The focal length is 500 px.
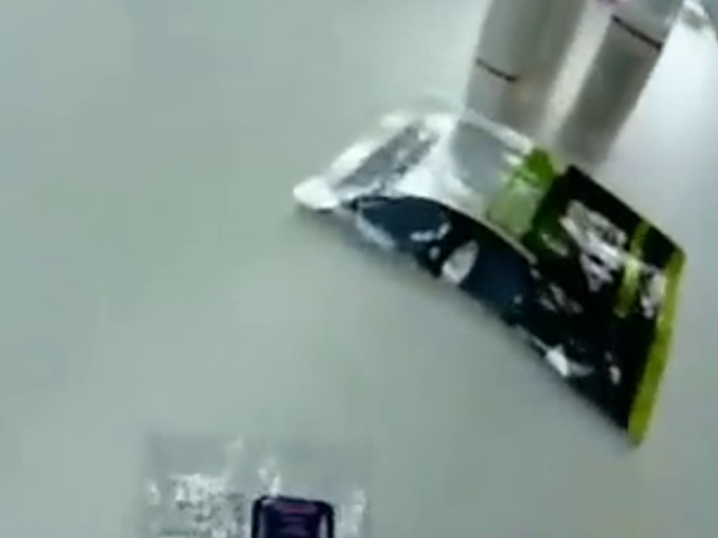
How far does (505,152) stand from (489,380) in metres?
0.120

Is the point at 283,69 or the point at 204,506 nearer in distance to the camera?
the point at 204,506

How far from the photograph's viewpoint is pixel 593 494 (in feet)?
0.464

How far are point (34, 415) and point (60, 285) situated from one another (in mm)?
49

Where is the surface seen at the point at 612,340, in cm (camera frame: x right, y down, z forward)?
(10.0, 2.3, 17.7)

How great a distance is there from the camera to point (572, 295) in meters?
0.185

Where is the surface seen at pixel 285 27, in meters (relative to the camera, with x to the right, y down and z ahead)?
(-0.038, -0.153, 0.288)

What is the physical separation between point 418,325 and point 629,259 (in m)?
0.115

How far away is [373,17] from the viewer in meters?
0.317

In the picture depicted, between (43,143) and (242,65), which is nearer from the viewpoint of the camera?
(43,143)

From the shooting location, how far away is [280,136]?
216 millimetres

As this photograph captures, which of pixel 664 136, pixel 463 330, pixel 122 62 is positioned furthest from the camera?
pixel 664 136

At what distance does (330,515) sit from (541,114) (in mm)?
243

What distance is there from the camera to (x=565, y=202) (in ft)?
0.715

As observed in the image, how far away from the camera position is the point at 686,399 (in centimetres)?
17.3

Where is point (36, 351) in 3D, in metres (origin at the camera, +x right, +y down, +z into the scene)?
(-0.103, 0.024, 0.136)

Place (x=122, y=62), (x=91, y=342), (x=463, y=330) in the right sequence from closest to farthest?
(x=91, y=342)
(x=463, y=330)
(x=122, y=62)

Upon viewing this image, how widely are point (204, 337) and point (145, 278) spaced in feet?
0.105

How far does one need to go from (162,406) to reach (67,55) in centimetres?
23.8

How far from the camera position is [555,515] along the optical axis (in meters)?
0.135

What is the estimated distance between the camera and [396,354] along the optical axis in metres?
0.158

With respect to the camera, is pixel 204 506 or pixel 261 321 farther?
pixel 261 321

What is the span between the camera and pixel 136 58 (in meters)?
0.249
